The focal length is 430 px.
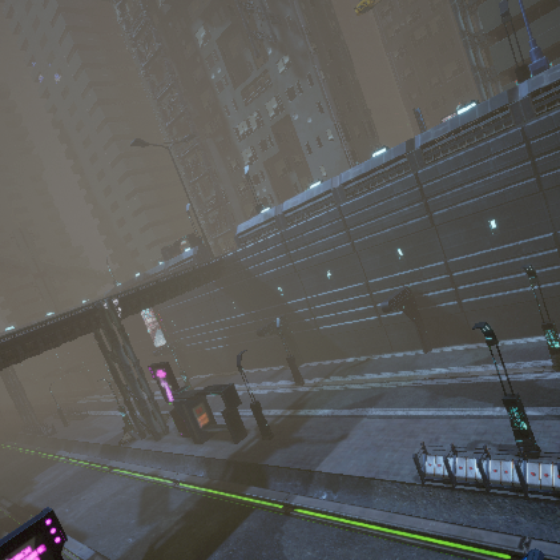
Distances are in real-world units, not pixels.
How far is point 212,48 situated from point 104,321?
37.6m

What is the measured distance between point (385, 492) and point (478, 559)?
4522 mm

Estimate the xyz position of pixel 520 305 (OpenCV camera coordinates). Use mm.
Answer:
(14523, 1658, 26958)

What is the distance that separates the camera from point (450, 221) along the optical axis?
27.9 m

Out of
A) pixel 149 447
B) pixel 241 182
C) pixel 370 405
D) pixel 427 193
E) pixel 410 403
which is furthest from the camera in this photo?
pixel 241 182

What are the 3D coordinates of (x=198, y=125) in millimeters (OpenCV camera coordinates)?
(-11006, -20333, 57759)

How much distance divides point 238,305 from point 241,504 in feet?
75.0

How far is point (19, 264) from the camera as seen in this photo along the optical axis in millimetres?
71226

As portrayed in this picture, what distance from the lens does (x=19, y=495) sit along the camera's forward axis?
35.1 metres

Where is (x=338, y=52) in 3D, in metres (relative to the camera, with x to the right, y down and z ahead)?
(6.40, -25.53, 50.95)

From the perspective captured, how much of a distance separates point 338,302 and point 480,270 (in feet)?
35.6

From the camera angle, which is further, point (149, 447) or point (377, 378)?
point (149, 447)

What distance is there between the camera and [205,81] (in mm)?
54897

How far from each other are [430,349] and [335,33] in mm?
38015

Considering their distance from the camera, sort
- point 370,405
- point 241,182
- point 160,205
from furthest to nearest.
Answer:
point 160,205, point 241,182, point 370,405

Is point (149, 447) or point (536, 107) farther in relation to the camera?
point (149, 447)

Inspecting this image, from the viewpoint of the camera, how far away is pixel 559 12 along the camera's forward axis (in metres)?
31.4

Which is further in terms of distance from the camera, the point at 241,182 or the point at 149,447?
the point at 241,182

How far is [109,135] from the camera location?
7014cm

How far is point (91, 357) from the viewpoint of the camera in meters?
68.2

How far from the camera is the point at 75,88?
7213cm

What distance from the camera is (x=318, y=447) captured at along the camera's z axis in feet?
74.3

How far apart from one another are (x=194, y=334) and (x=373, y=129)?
32.1 meters
